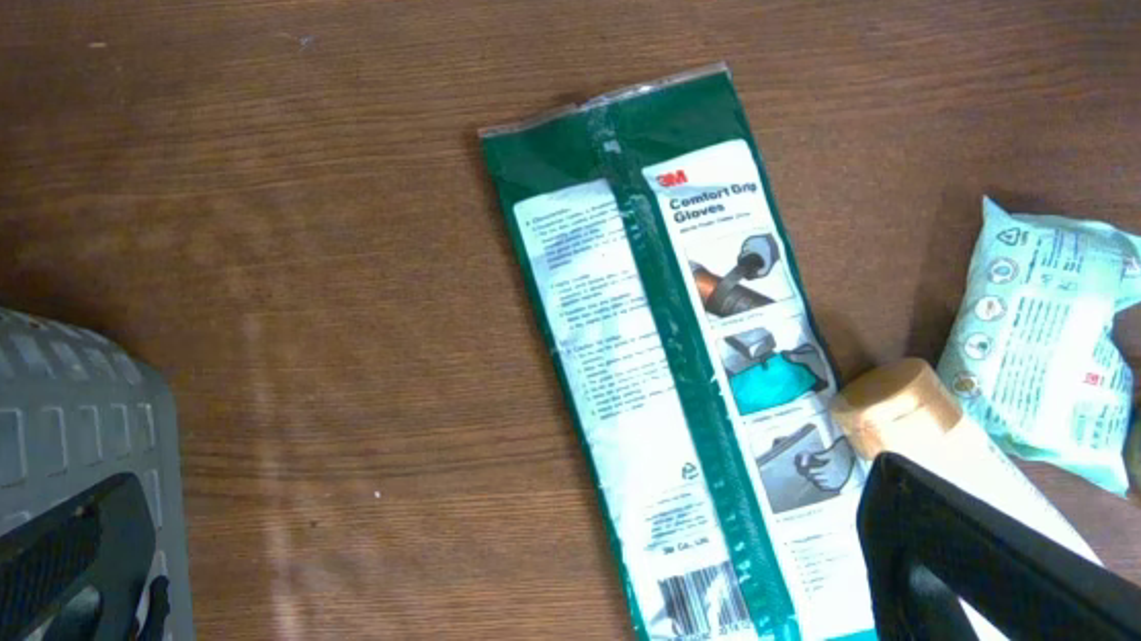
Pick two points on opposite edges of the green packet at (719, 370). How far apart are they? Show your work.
Real size ≈ 12.8 cm
Edges: (573, 416), (819, 339)
Size in pixels = sqrt((819 - 573)^2 + (416 - 339)^2) = 258 px
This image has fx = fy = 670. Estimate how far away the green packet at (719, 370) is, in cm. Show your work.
Depth = focal length * real size / size in pixels = 670 * 12.8 / 258 = 33.2 cm
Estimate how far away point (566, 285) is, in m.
0.338
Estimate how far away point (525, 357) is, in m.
0.351
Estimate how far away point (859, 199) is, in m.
0.350
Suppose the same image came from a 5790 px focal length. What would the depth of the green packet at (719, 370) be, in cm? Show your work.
Depth = focal length * real size / size in pixels = 5790 * 12.8 / 258 = 287.3 cm
